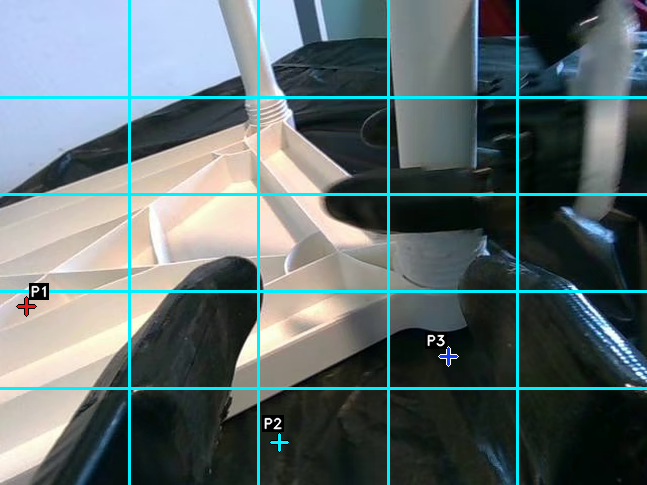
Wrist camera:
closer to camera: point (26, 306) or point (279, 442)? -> Point (279, 442) is closest.
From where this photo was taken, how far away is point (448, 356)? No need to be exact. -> Estimated at 8 inches.
